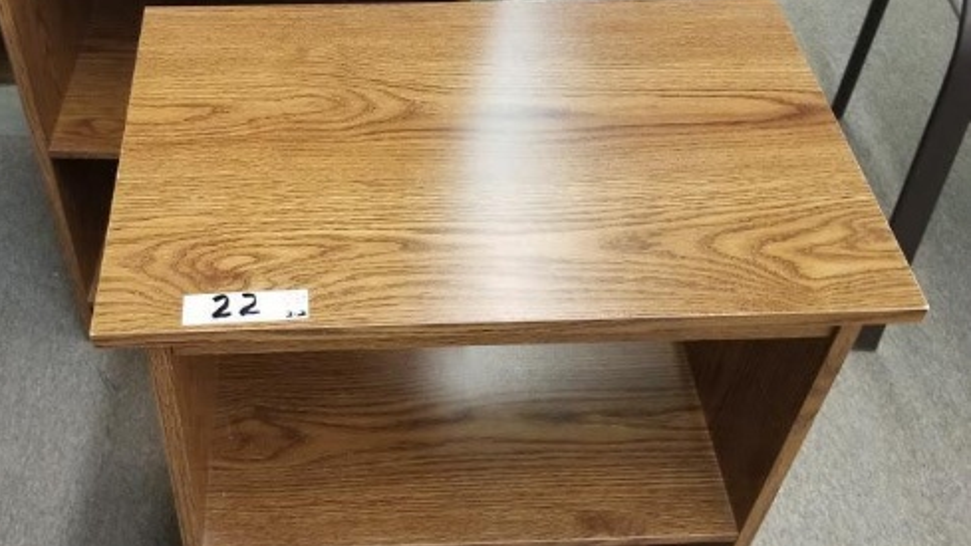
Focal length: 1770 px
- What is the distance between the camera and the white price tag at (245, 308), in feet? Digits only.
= 4.3
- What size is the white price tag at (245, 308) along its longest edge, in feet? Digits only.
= 0.3
